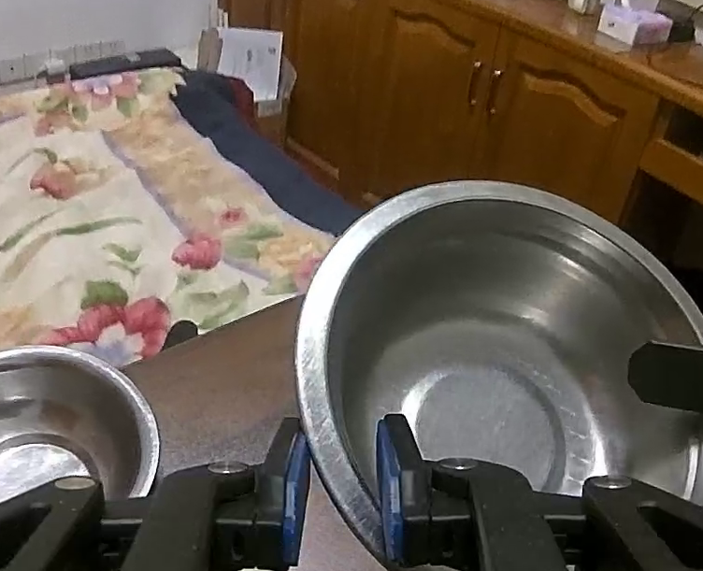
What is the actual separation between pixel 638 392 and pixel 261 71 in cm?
186.5

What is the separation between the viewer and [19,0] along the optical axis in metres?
1.681

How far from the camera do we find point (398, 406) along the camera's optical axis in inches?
7.51

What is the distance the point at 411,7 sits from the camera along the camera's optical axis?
1.463 meters

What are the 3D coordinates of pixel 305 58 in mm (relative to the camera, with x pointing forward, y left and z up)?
(1833, 127, 620)

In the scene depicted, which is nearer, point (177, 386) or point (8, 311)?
point (177, 386)

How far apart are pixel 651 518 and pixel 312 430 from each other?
76mm

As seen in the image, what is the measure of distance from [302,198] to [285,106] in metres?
0.961

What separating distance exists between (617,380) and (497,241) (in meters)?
0.057

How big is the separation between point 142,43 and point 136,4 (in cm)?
13.5

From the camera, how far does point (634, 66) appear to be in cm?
110.7

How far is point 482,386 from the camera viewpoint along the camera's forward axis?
0.662 feet

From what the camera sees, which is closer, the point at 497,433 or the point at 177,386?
the point at 497,433

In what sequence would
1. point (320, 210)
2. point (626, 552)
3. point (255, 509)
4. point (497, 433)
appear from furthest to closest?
1. point (320, 210)
2. point (497, 433)
3. point (255, 509)
4. point (626, 552)

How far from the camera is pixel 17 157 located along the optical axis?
1.047 metres

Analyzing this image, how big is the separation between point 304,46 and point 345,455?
5.951 ft

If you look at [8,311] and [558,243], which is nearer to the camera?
[558,243]

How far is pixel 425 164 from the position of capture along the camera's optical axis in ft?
5.227

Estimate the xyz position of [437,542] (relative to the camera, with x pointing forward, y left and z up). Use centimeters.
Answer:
(9.8, -1.3, -3.8)

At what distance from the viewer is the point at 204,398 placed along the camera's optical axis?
36.6 centimetres

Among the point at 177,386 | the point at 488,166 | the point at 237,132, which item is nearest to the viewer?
the point at 177,386

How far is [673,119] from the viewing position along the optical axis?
110.5 centimetres

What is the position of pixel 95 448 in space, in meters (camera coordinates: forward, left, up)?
(0.317, 0.124, -0.079)
